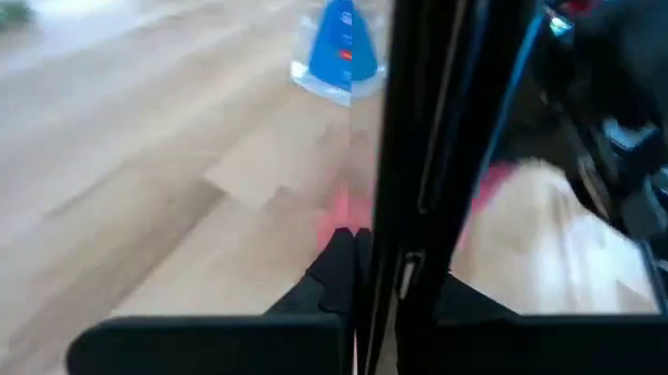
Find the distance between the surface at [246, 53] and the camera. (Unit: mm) Around 330 mm.
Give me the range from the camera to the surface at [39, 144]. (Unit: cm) Around 20.0 cm.
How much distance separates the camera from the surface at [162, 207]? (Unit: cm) Around 20.6 cm.
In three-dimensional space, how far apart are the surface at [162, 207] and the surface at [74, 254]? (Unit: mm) Around 48 mm.
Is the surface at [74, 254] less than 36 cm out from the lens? Yes.
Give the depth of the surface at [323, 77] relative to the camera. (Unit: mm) Around 318 mm.
